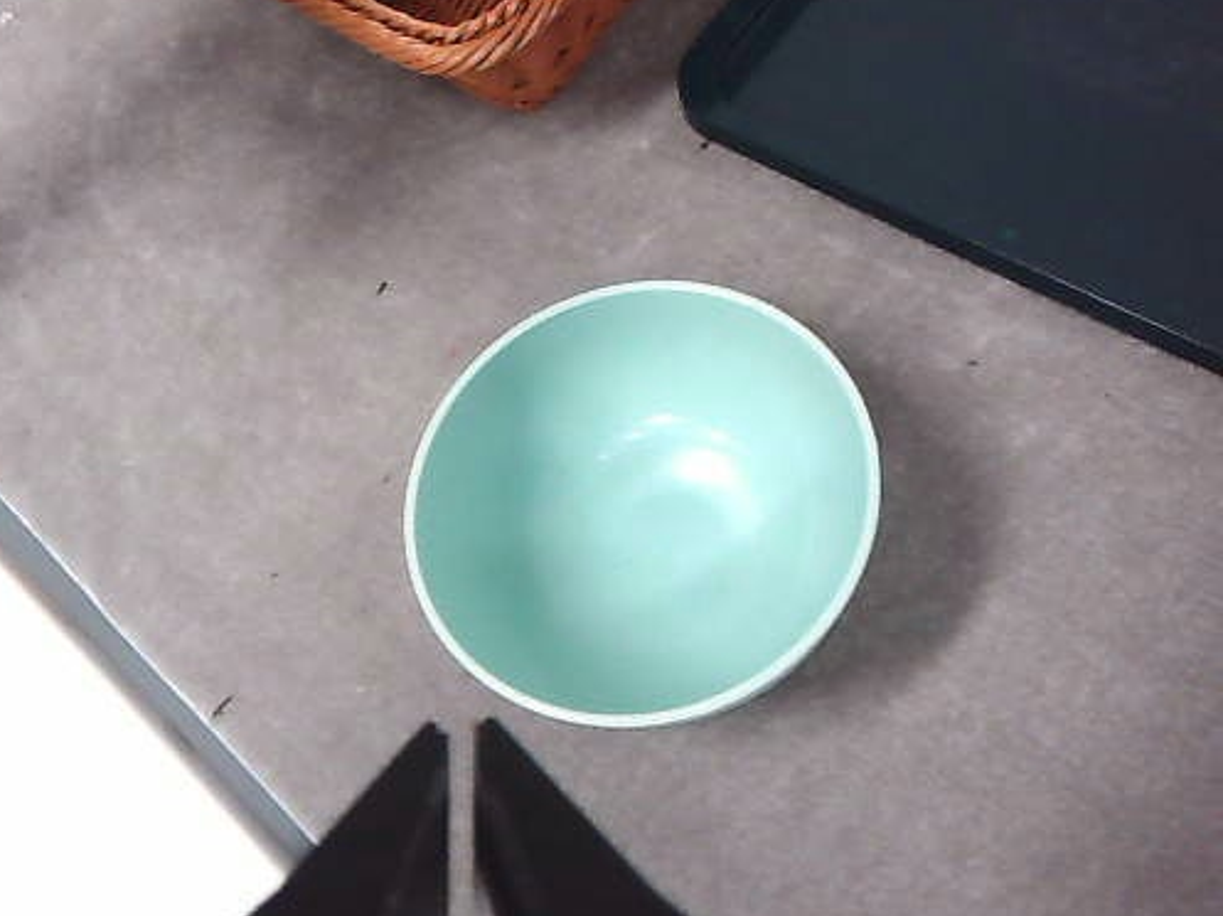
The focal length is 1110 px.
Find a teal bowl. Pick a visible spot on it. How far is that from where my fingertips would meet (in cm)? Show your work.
Where the fingertips would meet: pixel (464, 758), depth ~ 12.3 cm
Teal bowl: pixel (641, 513), depth ~ 32.6 cm
Ahead = object depth - fingertip depth = 32.6 - 12.3 = 20.3 cm
Right of the fingertips ~ 5.4 cm
Down from the fingertips ~ -2.3 cm
Distance = sqrt(ahead**2 + right**2 + down**2) = sqrt(20.3**2 + 5.4**2 + (-2.3)**2) = 21.1 cm
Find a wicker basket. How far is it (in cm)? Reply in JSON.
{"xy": [510, 20], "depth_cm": 34.9}
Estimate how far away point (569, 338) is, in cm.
30.6
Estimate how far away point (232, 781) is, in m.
0.353
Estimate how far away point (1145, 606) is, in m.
0.276
